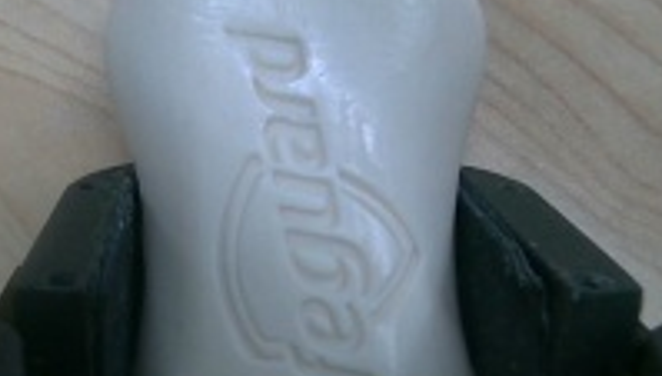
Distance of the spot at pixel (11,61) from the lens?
11.3 cm
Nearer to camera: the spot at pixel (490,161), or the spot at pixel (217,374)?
the spot at pixel (217,374)
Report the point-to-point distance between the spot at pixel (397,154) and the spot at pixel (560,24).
6.3 cm
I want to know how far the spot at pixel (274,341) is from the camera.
7.0 cm
